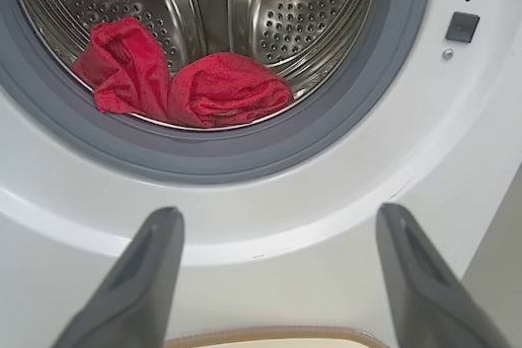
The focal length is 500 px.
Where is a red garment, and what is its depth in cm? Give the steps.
Pixel: (122, 68)
Opposite edges: (118, 112), (124, 19)
Span in pixels = sqrt((124 - 118)**2 + (112 - 19)**2) = 93 px
Real span ~ 8.7 cm
Depth = focal length * real span / span in pixels = 500 * 8.7 / 93 = 46.8 cm
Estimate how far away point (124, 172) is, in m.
0.428
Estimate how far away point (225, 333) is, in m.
0.504
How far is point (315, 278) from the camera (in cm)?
49.2
